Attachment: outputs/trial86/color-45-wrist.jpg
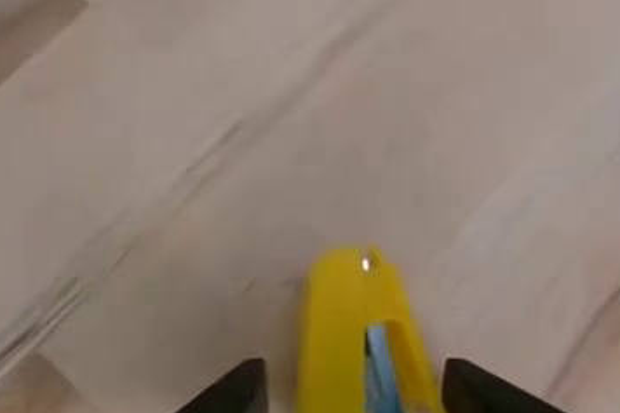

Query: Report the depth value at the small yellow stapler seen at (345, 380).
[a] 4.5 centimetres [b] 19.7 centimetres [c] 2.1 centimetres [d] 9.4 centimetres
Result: [d] 9.4 centimetres
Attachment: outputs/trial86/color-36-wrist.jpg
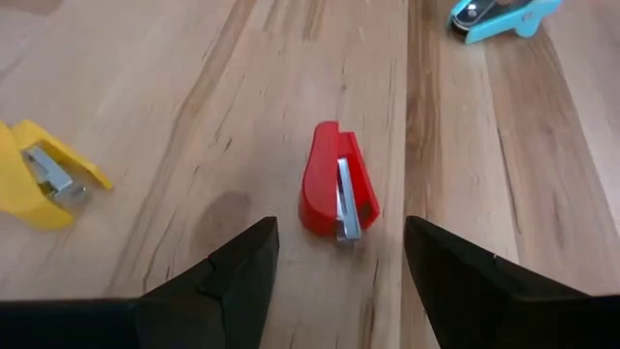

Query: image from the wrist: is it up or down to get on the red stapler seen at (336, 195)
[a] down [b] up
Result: [b] up
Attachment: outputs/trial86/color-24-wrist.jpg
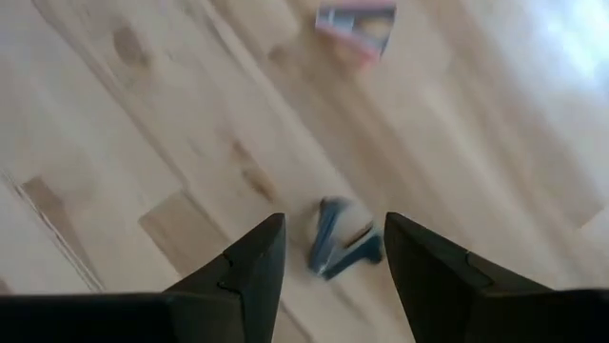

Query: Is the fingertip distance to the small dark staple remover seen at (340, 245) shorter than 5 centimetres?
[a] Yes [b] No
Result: [b] No
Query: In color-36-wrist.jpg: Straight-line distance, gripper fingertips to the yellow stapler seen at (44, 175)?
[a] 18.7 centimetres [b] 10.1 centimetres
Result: [b] 10.1 centimetres
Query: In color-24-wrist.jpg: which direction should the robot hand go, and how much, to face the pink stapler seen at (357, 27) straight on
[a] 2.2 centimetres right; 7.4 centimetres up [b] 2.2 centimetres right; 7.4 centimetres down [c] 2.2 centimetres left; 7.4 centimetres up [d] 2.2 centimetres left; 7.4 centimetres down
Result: [a] 2.2 centimetres right; 7.4 centimetres up
